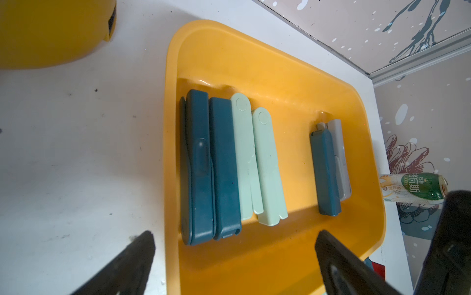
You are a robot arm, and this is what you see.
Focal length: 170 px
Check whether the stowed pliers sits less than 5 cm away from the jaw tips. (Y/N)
N
